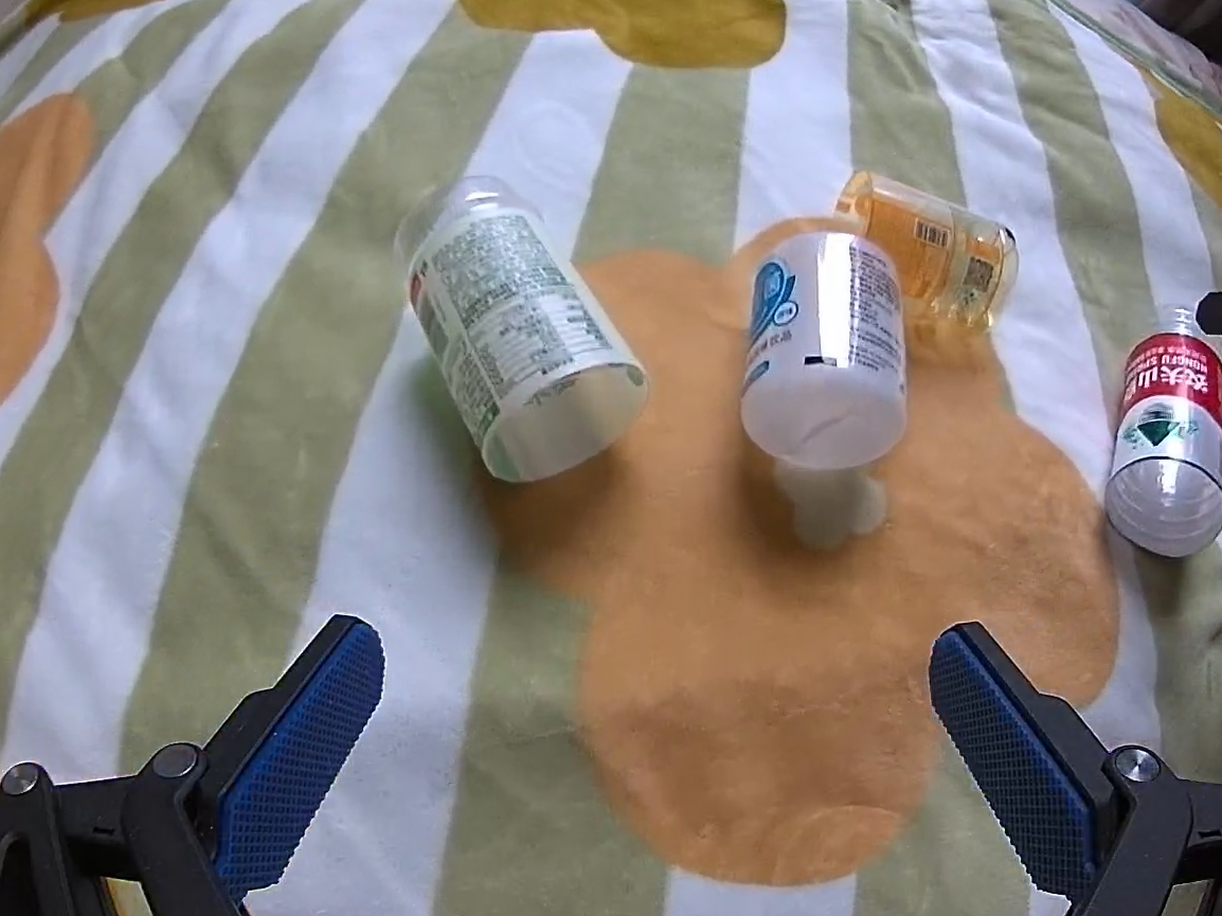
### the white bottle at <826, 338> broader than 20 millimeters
Yep

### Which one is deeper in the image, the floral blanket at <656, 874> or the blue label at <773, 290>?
The blue label

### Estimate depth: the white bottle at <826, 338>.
About 212 millimeters

